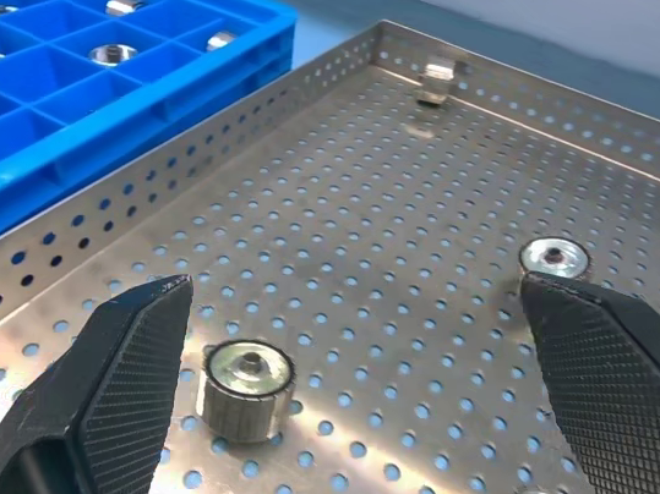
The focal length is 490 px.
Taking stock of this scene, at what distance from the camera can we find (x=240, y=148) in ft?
1.075

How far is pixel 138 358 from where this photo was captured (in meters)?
0.071

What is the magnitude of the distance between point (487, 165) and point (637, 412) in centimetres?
31.6

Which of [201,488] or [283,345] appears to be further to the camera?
[283,345]

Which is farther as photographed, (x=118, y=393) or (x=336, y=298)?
(x=336, y=298)

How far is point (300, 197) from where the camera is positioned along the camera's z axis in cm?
31.3

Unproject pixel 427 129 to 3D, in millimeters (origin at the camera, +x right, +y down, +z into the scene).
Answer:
(78, -95, 390)

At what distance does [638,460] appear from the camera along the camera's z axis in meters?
0.071

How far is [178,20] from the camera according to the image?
0.388m

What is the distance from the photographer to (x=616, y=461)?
76 millimetres

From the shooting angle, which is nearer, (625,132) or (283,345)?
(283,345)

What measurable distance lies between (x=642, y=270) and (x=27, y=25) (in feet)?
1.496

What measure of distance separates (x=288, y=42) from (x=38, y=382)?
1.176ft

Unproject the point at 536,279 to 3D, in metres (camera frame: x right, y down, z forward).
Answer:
(0.042, 0.007, 0.101)

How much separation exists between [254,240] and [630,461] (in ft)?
0.749

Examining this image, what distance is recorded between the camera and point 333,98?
0.397 metres

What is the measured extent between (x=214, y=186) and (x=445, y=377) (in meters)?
0.178

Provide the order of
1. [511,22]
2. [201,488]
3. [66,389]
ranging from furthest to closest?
1. [511,22]
2. [201,488]
3. [66,389]

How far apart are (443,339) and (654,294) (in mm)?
145

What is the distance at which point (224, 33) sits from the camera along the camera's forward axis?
1.192ft

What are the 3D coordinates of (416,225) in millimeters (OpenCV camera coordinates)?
(55, -14, 311)

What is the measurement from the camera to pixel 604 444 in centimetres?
7.9

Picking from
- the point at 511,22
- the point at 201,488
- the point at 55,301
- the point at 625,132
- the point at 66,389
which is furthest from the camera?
the point at 511,22
